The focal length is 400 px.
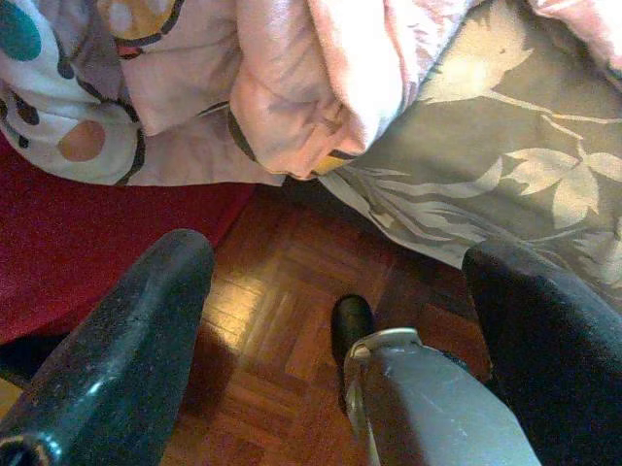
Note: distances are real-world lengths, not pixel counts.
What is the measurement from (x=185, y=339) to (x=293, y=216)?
582 millimetres

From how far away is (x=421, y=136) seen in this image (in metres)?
0.270

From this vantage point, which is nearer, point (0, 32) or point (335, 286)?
point (0, 32)

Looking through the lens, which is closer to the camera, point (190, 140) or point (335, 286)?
point (190, 140)

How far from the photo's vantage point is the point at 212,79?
8.64 inches

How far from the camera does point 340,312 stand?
2.052 ft

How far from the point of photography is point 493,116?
254 mm

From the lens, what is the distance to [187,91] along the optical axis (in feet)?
0.742

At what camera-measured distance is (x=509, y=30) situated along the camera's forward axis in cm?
23.4

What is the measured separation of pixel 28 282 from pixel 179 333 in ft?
1.110

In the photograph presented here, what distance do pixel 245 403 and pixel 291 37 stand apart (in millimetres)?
590

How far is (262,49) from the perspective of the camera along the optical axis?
0.194m

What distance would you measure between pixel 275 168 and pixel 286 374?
487 mm

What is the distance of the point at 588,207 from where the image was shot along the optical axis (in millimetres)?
271

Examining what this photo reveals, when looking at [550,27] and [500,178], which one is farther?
[500,178]

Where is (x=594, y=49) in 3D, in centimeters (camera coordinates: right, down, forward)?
(15.7, -10.2, 21.8)

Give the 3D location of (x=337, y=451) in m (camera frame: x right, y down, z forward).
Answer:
(0.039, 0.355, 0.630)
